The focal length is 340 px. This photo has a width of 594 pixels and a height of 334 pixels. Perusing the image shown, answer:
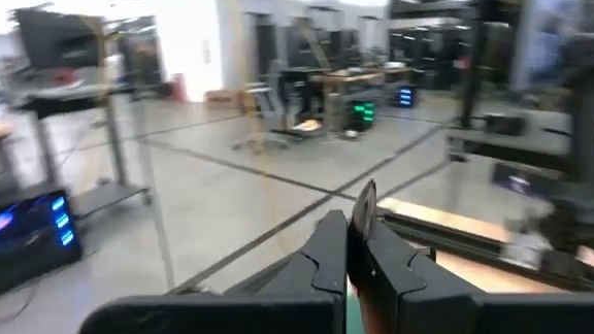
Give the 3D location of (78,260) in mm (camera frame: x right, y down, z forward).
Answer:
(-1372, 589, 2166)

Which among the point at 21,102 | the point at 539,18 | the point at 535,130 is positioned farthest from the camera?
the point at 21,102

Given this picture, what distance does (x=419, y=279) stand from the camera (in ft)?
0.199

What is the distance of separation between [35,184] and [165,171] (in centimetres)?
153.1

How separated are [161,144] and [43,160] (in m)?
2.285

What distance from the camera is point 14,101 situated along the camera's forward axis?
7.399 feet

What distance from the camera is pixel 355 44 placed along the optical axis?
5553 mm

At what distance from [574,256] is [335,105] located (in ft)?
14.218

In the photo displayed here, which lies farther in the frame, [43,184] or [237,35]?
[237,35]

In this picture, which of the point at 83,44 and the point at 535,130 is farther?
the point at 83,44

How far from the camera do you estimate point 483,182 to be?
2970 mm

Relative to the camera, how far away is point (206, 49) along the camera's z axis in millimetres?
5916

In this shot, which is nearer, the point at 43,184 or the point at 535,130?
the point at 535,130

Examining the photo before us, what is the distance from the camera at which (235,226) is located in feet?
8.191

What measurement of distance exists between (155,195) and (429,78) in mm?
4732

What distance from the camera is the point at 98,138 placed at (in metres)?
4.272

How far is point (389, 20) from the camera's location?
5.453m

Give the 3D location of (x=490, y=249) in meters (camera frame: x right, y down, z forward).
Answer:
(0.375, 0.161, 0.627)

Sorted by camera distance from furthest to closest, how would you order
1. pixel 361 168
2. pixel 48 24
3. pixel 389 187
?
pixel 361 168 > pixel 389 187 > pixel 48 24

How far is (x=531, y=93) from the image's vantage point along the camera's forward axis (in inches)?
35.14

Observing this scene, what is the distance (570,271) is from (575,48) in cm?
35.7

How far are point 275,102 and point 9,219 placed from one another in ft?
9.149

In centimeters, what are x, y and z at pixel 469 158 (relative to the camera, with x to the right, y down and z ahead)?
(54.3, -2.7, 102.0)
